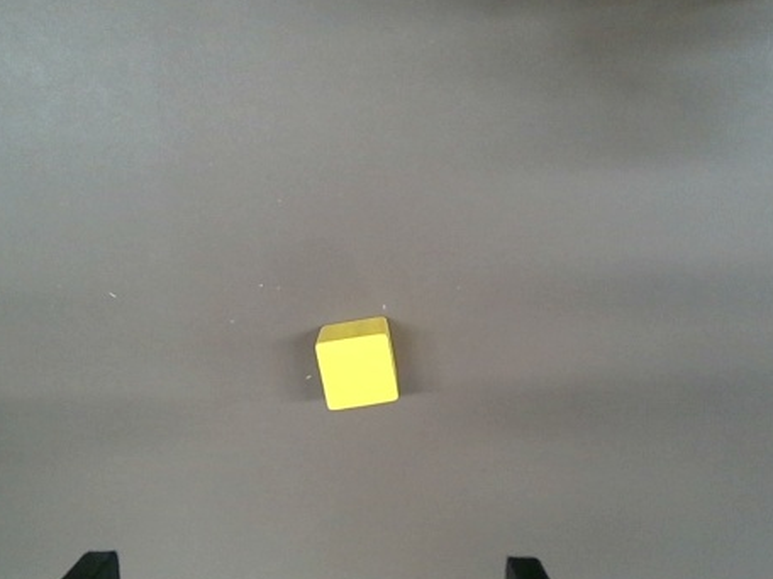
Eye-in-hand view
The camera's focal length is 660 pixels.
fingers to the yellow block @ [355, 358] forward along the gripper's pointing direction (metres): 0.279
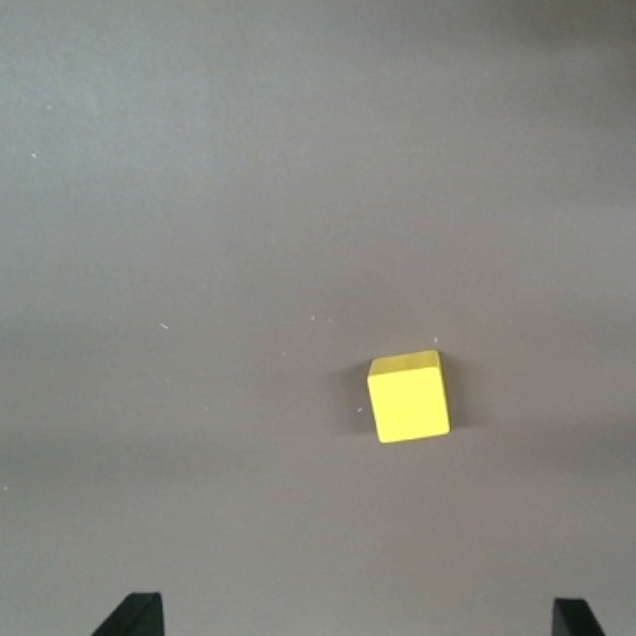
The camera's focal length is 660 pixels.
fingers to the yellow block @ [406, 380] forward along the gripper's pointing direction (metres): 0.283
